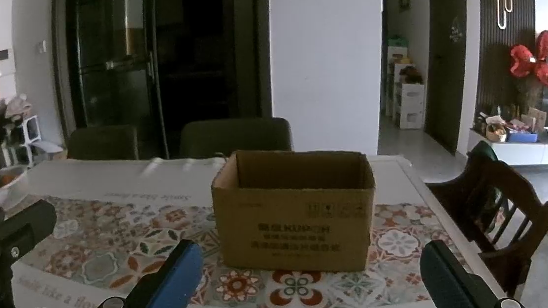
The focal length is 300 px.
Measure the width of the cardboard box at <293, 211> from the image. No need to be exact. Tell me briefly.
I'd put it at 228 mm.
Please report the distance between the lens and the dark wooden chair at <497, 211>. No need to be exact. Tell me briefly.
I'd say 660 mm.
